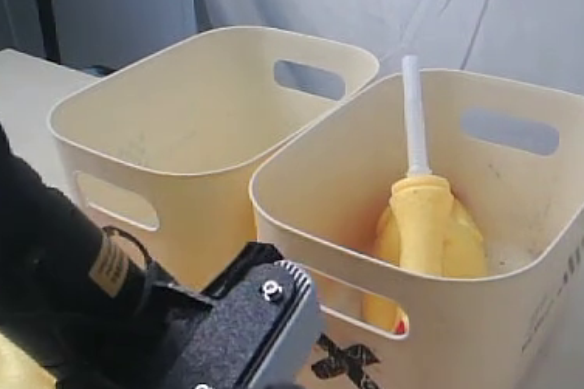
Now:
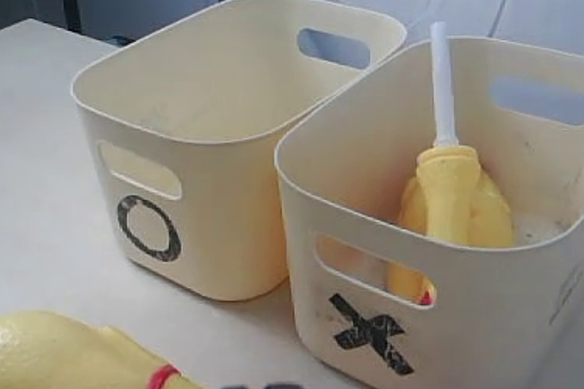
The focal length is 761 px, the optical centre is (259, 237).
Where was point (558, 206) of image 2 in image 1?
[530, 234]
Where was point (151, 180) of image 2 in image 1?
[127, 211]
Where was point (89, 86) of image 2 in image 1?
[66, 117]
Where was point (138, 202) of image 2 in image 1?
[115, 232]
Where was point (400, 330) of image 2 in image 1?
[375, 360]
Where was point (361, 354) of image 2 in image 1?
[338, 383]
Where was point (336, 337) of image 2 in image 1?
[313, 366]
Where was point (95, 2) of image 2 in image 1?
[74, 32]
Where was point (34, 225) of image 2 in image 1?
hidden
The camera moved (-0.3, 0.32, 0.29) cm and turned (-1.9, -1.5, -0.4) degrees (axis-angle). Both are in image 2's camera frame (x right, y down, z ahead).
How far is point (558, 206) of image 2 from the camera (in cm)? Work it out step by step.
In image 1: (530, 234)
Lens distortion: small
With the camera's turn undone = (530, 234) rotated by (1.9, 1.5, 0.4) degrees = (553, 211)
Parallax in x = 553 - 558 = -5 px, too small to triangulate
Depth ~ 59.1 cm
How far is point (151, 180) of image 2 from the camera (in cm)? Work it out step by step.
In image 1: (127, 211)
Lens distortion: small
With the camera's turn undone = (127, 211) rotated by (1.9, 1.5, 0.4) degrees = (148, 185)
Parallax in y = 185 - 180 = 5 px, too small to triangulate
Depth ~ 53.4 cm
